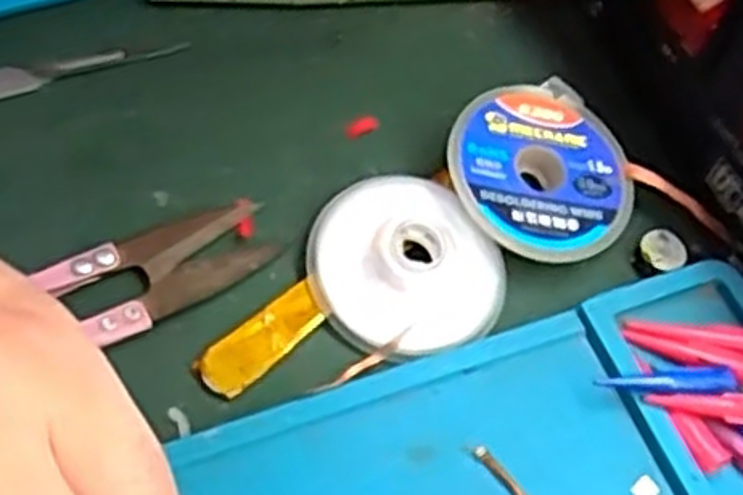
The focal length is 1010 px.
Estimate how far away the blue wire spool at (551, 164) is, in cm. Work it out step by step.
Edge pixels: (450, 179), (631, 179)
True size ≈ 4.3 cm
Apparent size = 631 - 450 = 181 px
Distance from the camera = focal length · true size / apparent size = 1010 · 4.3 / 181 = 24.0 cm
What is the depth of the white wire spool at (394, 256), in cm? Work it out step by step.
Edge pixels: (306, 269), (506, 269)
True size ≈ 4.5 cm
Apparent size = 506 - 306 = 200 px
Distance from the camera = focal length · true size / apparent size = 1010 · 4.5 / 200 = 22.7 cm
